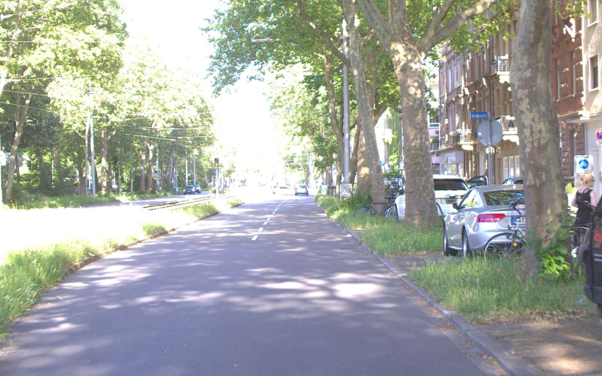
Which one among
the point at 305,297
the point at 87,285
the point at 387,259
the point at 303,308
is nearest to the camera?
the point at 303,308

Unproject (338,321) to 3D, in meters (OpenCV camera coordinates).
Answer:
(0.40, 1.42, 12.47)

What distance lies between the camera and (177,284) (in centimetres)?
1739

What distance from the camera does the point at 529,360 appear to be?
929 cm

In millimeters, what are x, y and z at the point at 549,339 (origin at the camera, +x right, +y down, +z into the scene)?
(2216, 1343, 10350)

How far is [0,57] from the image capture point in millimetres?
64440

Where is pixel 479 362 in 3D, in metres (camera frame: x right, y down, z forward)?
(1.48, 1.45, 9.64)

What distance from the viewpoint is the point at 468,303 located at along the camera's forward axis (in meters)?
12.4

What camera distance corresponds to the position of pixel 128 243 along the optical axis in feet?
87.1

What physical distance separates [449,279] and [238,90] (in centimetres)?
5003

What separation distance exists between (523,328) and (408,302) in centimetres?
351

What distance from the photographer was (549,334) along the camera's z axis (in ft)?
34.9

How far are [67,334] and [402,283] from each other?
7136 mm

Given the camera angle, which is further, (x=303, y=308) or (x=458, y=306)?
(x=303, y=308)

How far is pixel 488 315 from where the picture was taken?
1176 cm

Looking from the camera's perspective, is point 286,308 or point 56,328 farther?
point 286,308

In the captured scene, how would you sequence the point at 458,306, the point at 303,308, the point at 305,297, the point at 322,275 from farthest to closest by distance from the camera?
the point at 322,275 > the point at 305,297 > the point at 303,308 > the point at 458,306

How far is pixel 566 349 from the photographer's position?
9.77m

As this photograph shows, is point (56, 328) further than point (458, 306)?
No

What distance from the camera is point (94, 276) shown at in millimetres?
18663

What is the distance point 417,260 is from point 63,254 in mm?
6705

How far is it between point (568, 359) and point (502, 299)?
2939 millimetres

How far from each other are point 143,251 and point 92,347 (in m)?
14.9
